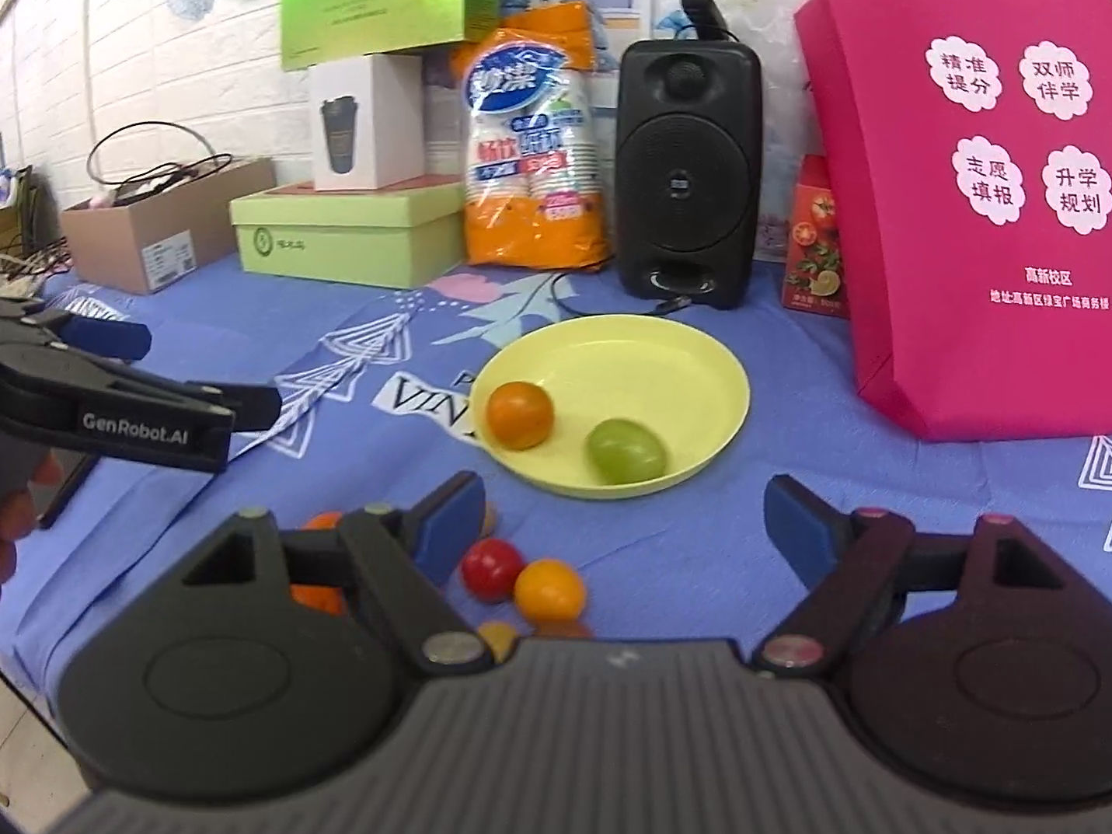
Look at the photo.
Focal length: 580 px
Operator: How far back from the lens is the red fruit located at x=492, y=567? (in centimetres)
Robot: 25
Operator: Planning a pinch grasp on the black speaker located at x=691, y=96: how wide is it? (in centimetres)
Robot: 12
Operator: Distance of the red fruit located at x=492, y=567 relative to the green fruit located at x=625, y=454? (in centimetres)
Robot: 10
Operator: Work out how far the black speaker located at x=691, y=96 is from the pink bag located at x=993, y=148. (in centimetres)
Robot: 25
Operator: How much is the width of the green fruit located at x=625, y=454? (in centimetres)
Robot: 4
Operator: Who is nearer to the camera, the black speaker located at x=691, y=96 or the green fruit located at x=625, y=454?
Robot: green fruit
